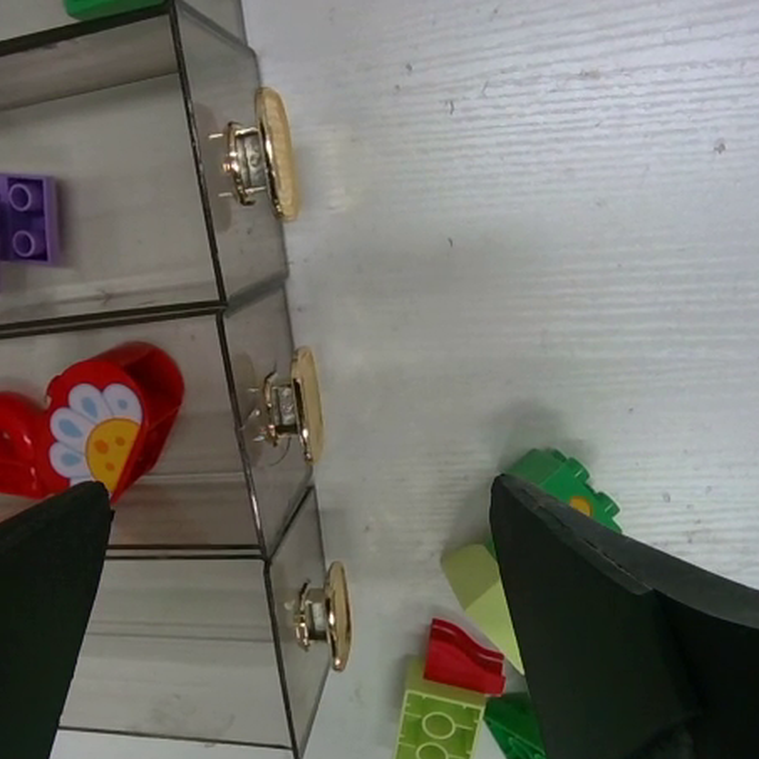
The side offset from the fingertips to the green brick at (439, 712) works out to 53 mm to the right.
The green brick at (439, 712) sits 265 mm from the camera.
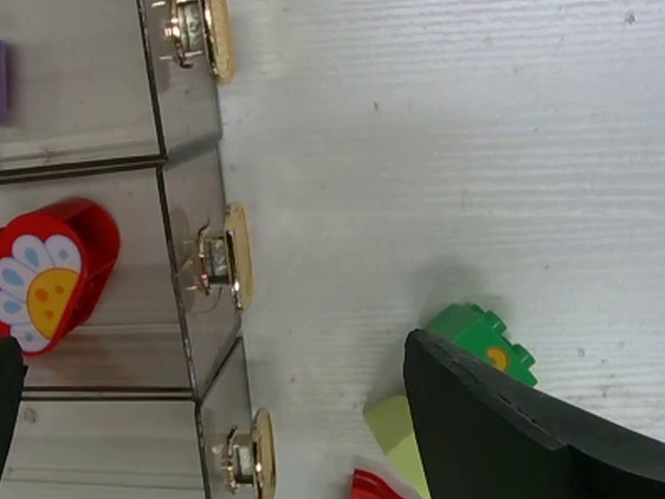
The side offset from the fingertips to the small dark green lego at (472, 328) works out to 89 mm to the right.
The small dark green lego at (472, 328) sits 232 mm from the camera.
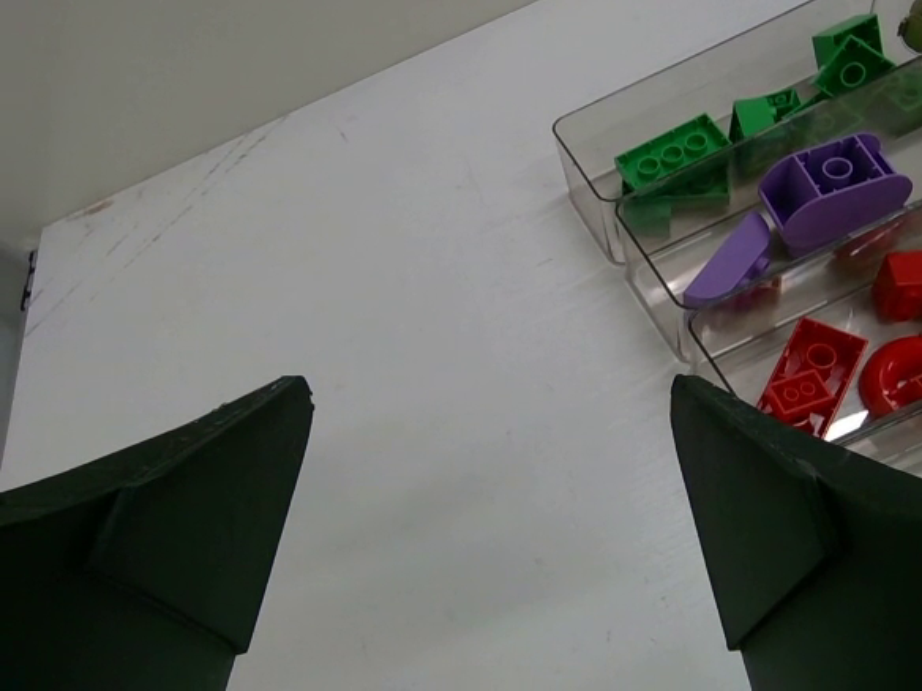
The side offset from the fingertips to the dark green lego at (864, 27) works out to 223 mm to the right.
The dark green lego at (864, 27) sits 372 mm from the camera.
